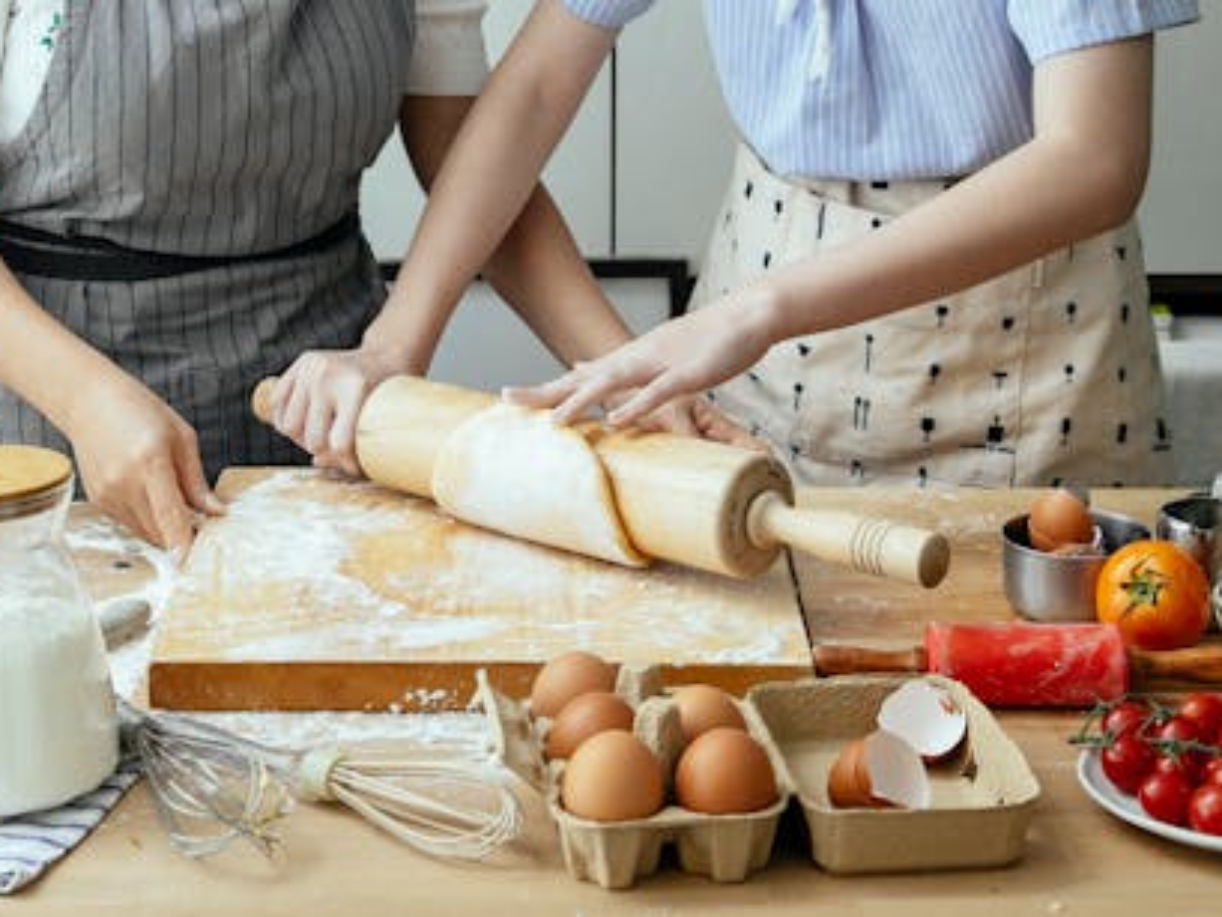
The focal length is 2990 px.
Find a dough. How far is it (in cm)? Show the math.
Pixel: (530, 485)
Opposite edges: (446, 440), (646, 560)
Size in pixels = sqrt((646 - 446)^2 + (560 - 440)^2) = 233 px
Real size ≈ 14.4 cm
Depth = focal length * real size / size in pixels = 2990 * 14.4 / 233 = 184.8 cm
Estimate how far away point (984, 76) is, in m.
2.08
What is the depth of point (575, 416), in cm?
186.8
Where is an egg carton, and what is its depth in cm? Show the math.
Pixel: (658, 828)
Opposite edges: (479, 700), (769, 858)
Size in pixels = sqrt((769 - 479)^2 + (858 - 700)^2) = 330 px
Real size ≈ 16.2 cm
Depth = focal length * real size / size in pixels = 2990 * 16.2 / 330 = 146.8 cm
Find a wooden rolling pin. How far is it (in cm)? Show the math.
Pixel: (649, 491)
Opposite edges: (255, 389), (942, 563)
Size in pixels = sqrt((942 - 255)^2 + (563 - 389)^2) = 709 px
Real size ≈ 42.1 cm
Depth = focal length * real size / size in pixels = 2990 * 42.1 / 709 = 177.5 cm
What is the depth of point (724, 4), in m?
2.15
